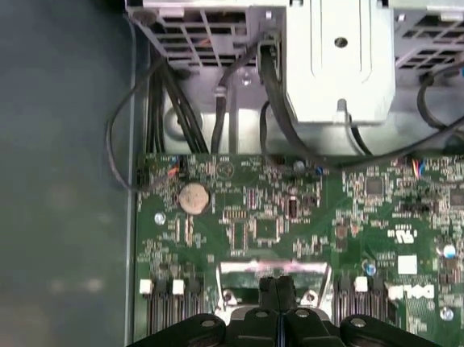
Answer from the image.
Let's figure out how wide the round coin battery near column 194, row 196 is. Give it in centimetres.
2.2 cm
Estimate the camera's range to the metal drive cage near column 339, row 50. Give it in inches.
5.6 in
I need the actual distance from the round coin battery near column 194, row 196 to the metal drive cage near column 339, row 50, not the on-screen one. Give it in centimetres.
12.9 cm
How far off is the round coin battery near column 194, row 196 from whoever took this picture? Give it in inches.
8.4 in
